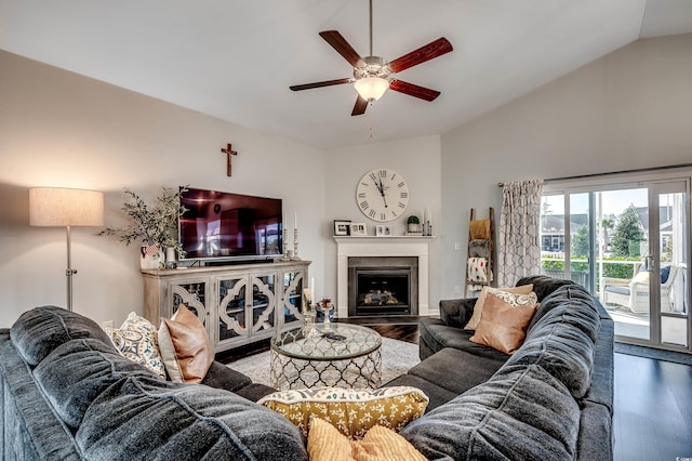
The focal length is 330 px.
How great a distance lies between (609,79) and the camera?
13.1 ft

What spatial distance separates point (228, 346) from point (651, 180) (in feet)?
16.7

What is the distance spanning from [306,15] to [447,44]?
3.78 ft

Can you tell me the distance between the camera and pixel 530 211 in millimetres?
4426

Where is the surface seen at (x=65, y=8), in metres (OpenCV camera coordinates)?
(-1.84, -1.46, 2.16)

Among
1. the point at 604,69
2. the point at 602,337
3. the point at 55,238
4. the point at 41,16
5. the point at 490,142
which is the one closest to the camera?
the point at 602,337

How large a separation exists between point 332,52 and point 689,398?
4147mm

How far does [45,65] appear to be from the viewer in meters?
2.69

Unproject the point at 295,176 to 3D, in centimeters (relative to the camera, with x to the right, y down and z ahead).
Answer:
(-76, -81, 500)

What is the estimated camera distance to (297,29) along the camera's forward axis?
2664 mm

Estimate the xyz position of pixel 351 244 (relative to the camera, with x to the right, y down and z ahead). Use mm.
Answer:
(95, 216, 5246)

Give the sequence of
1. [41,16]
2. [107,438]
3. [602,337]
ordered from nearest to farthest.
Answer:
[107,438]
[602,337]
[41,16]

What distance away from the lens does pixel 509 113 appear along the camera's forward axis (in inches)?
186

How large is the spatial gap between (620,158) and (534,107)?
122 cm

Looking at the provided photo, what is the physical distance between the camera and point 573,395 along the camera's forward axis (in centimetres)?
104

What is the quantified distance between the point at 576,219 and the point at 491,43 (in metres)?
2.51

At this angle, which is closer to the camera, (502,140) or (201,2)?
(201,2)

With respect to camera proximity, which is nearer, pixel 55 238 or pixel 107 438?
pixel 107 438

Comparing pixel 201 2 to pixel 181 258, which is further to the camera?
pixel 181 258

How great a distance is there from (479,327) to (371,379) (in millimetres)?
945

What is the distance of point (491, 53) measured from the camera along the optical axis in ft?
11.3

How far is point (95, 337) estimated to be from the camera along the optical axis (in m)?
1.27

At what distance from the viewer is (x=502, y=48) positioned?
11.1 feet
